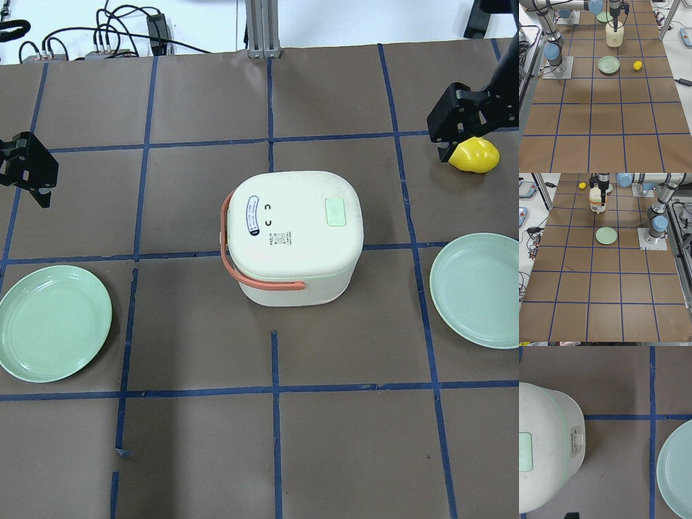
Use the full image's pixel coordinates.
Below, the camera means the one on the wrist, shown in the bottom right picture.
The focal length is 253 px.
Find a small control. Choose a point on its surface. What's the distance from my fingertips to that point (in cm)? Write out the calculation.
Where the fingertips would meet: pixel (656, 517), depth ≈ 16.0 cm
Small control: pixel (576, 442), depth ≈ 37.9 cm
Forward = object depth - fingertip depth = 37.9 - 16.0 = 21.9 cm
Right of the fingertips ≈ -10.4 cm
Down from the fingertips ≈ -3.0 cm
Distance = sqrt(forward^2 + right^2 + down^2) = sqrt(21.9^2 + (-10.4)^2 + (-3.0)^2) = 24.4 cm
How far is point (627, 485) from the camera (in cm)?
47.7
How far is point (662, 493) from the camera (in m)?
0.456
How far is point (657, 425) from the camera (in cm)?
46.7
